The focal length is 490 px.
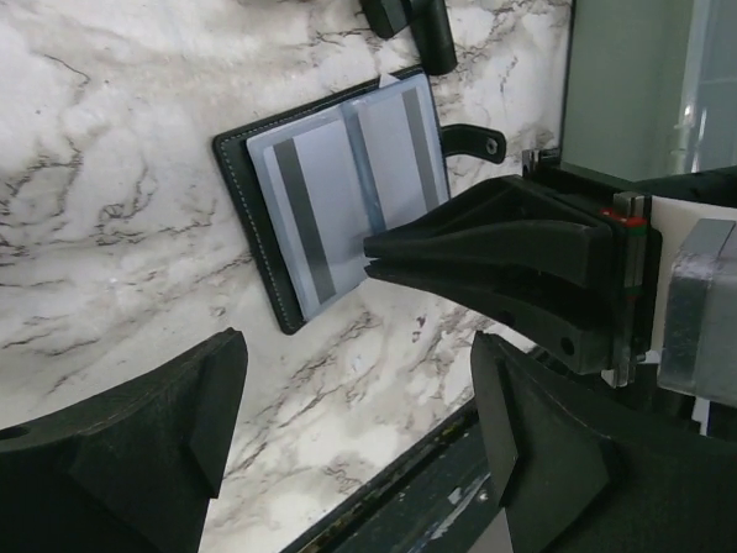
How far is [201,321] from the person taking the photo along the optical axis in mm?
219

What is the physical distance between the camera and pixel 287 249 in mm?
237

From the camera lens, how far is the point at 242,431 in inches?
9.57

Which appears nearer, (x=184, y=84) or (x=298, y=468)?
(x=184, y=84)

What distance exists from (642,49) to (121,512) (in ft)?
1.602

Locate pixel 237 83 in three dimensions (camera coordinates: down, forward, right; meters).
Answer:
(-0.086, 0.216, -0.058)

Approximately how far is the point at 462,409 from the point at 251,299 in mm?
238

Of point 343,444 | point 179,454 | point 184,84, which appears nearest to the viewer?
point 179,454

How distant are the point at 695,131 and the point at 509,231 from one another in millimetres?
295

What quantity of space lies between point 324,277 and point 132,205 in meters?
0.100

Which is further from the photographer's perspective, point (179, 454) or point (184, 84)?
point (184, 84)

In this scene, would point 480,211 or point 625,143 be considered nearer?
point 480,211

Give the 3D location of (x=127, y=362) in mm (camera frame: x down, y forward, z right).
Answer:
(35, 197, -98)

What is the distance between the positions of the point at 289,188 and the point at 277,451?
0.460ft

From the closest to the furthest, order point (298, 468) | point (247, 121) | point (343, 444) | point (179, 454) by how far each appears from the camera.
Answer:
point (179, 454) < point (247, 121) < point (298, 468) < point (343, 444)

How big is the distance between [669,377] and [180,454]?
5.03 inches

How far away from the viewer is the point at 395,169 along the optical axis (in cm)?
29.0

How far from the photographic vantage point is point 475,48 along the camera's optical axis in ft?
1.141

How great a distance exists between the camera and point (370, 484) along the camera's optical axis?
1.086 feet

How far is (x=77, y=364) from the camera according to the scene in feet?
0.602

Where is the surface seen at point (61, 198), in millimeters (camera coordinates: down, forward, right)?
(-28, 172, -109)

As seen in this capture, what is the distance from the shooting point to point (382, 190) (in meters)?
0.283

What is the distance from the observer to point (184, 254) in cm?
20.9
